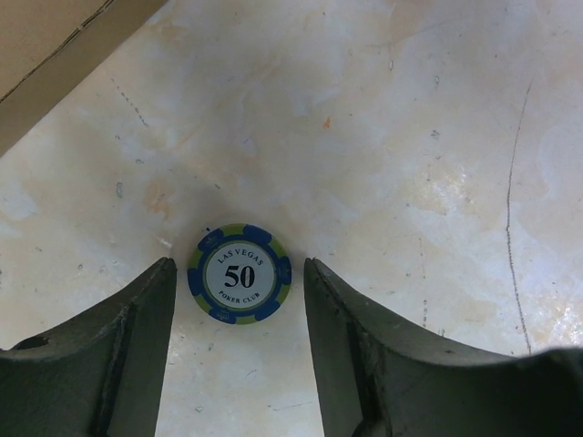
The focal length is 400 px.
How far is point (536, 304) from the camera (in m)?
0.15
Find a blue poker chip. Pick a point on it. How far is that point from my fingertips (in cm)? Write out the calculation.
Where the fingertips would meet: pixel (239, 269), depth ≈ 14.9 cm
Blue poker chip: pixel (240, 268), depth ≈ 15.1 cm
Ahead = object depth − fingertip depth = 15.1 − 14.9 = 0.2 cm
Right of the fingertips ≈ 0.0 cm
Down from the fingertips ≈ 0.0 cm
Straight-line distance = √(ahead² + right² + down²) = √(0.2² + 0.0² + 0.0²) = 0.2 cm
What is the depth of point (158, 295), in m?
0.12
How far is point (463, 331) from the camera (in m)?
0.15
